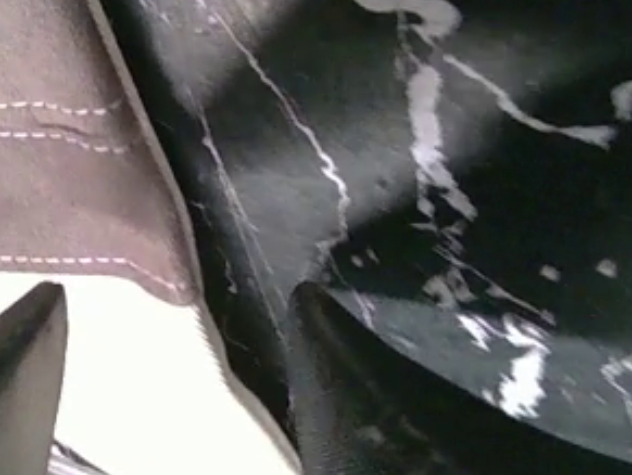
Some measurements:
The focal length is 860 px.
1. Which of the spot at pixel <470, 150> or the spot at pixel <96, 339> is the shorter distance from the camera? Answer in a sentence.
The spot at pixel <470, 150> is the nearer one.
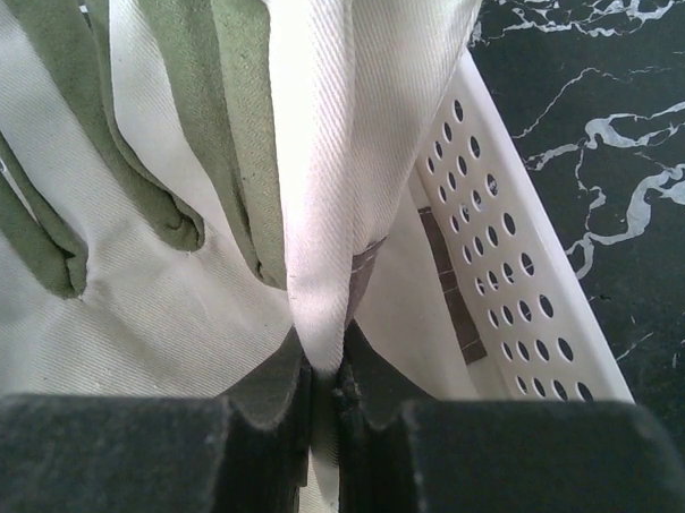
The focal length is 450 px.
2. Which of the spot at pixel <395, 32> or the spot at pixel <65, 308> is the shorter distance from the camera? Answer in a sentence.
The spot at pixel <395, 32> is the nearer one.
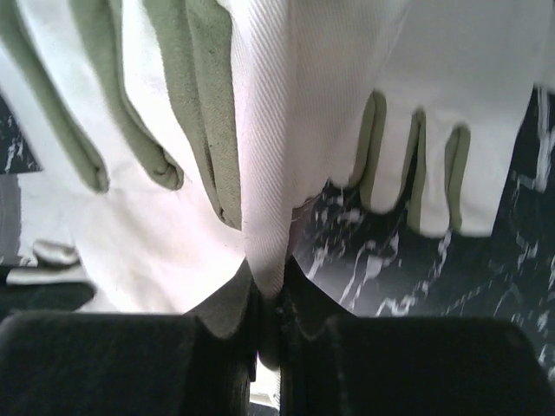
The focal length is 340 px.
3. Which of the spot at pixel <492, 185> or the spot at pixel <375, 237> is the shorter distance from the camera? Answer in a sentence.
The spot at pixel <492, 185> is the nearer one.
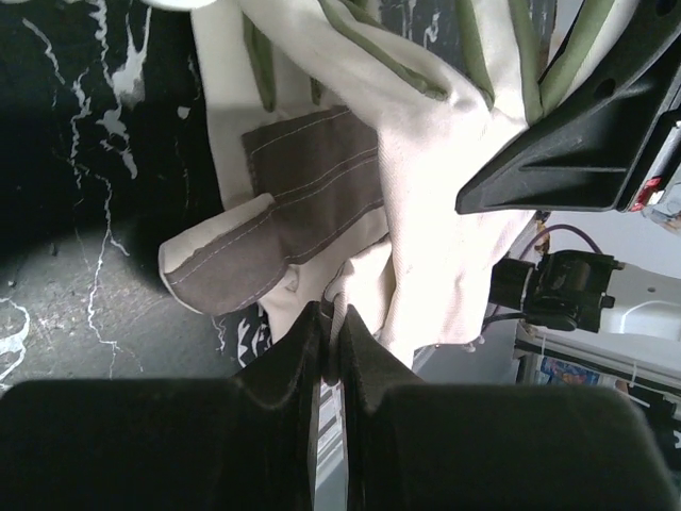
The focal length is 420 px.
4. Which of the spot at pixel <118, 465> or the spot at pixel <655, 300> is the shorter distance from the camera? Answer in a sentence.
The spot at pixel <118, 465> is the nearer one.
